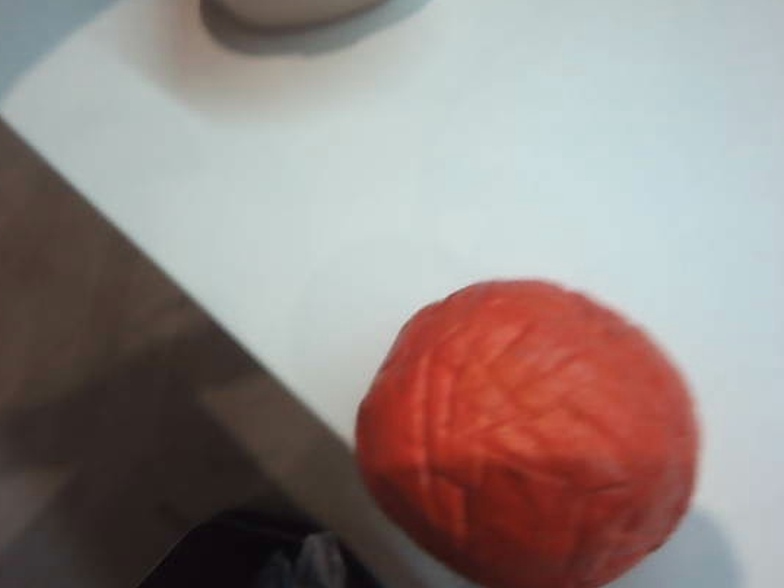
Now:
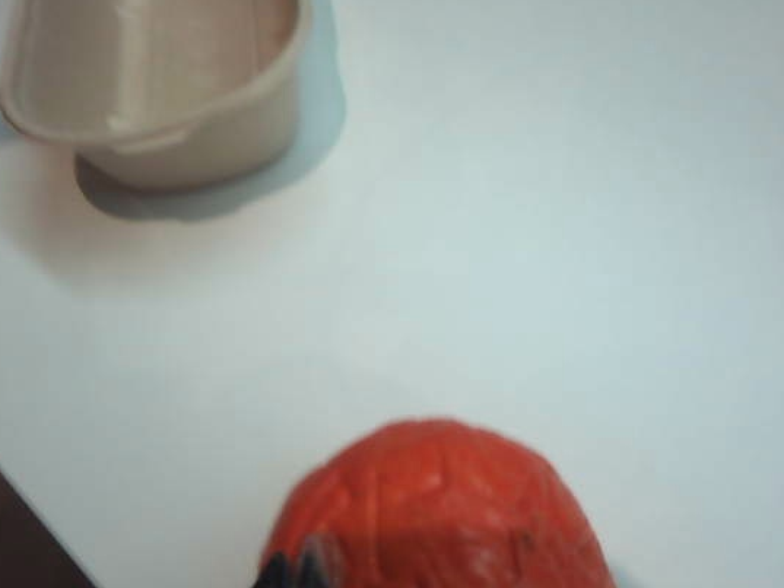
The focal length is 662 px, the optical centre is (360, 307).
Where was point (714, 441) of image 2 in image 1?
out of view
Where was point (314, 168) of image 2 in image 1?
[427, 3]
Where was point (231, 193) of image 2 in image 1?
[346, 29]
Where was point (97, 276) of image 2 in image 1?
[225, 106]
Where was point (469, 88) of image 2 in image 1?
out of view
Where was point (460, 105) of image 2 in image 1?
out of view
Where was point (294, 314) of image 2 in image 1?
[407, 139]
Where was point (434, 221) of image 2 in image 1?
[544, 51]
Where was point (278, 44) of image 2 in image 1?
out of view
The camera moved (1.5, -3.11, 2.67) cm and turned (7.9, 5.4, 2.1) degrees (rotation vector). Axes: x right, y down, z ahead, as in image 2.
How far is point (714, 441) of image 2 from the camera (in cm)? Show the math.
Same point in image 1: out of view, so can't triangulate
Depth by eye ≈ 18.6 cm
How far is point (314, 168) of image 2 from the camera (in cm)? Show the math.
Same point in image 1: (427, 3)
Lens distortion: small
With the camera's turn undone = (427, 3) rotated by (-7.9, -5.4, -2.1) degrees = (354, 108)
Shift in y = 108 - 168 = -60 px
Pixels from centre = 108 - 307 = -199 px
Depth = (focal length × move down - pixels from centre × move ahead) / shift = (662 × (-3.11) - (-199) × 2.67) / (-60) = (-2058.82 - (-531.33)) / (-60) = -1527.49 / (-60) = 25.5 cm
